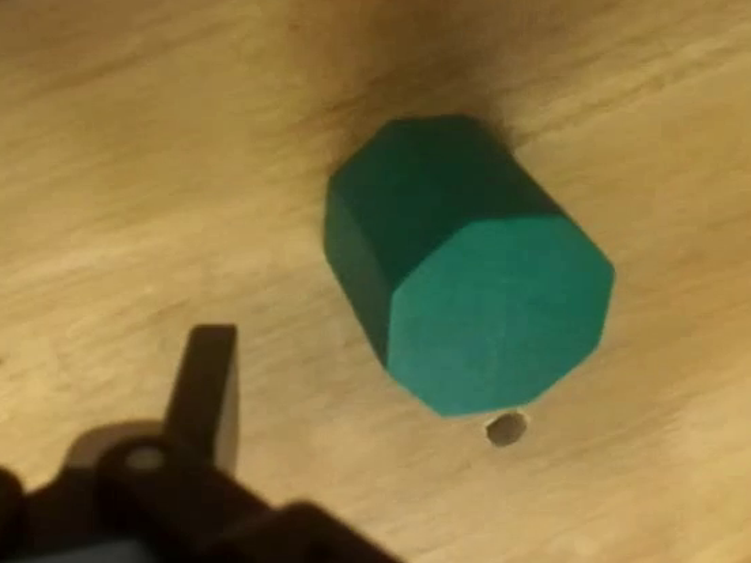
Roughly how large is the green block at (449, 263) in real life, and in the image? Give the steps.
True span ≈ 5.1 cm
Endpoints: (350, 158), (558, 379)
Span in pixels = √((558 − 350)² + (379 − 158)²) = 303 px
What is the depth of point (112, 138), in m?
0.164
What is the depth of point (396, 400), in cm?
21.3
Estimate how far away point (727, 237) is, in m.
0.214
